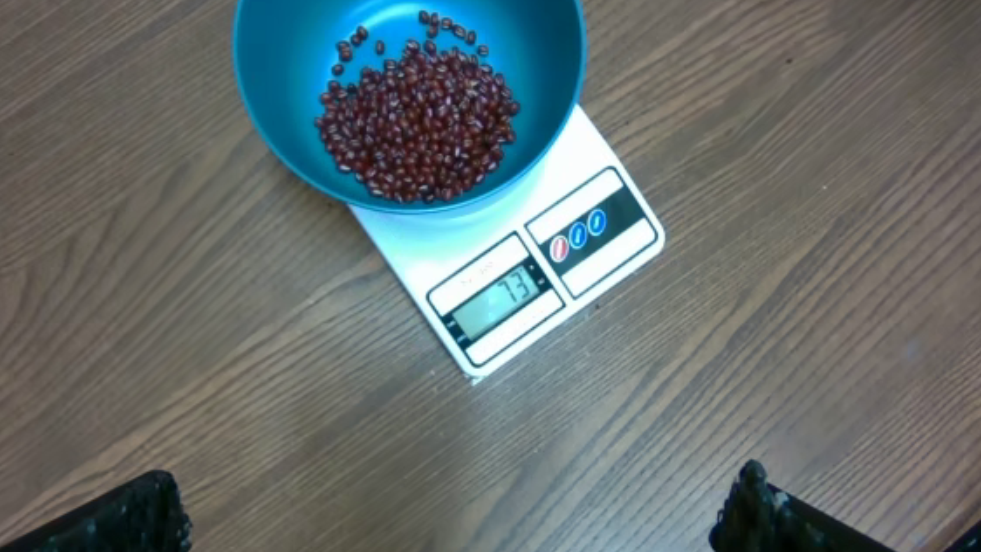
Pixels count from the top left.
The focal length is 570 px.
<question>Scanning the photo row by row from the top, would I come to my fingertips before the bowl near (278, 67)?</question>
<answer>no</answer>
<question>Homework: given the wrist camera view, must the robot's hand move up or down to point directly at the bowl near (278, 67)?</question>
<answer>up</answer>
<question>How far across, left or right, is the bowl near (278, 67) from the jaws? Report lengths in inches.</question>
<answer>3.9 to the left</answer>
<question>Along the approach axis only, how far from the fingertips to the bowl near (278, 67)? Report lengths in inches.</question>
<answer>10.0</answer>
